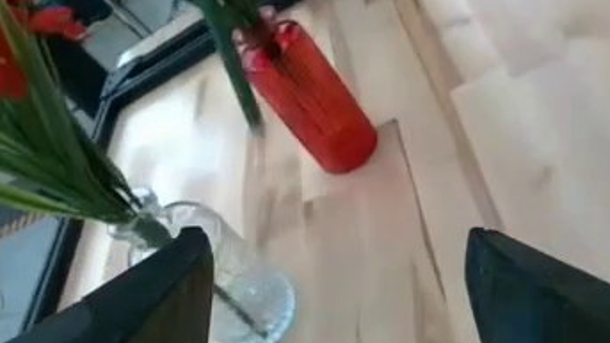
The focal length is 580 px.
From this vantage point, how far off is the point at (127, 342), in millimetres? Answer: 66
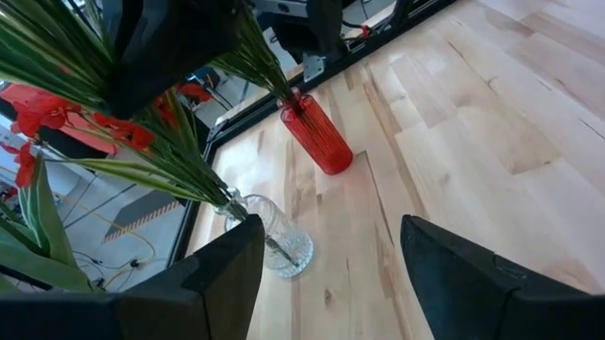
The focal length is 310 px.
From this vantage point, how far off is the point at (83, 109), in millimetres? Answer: 212
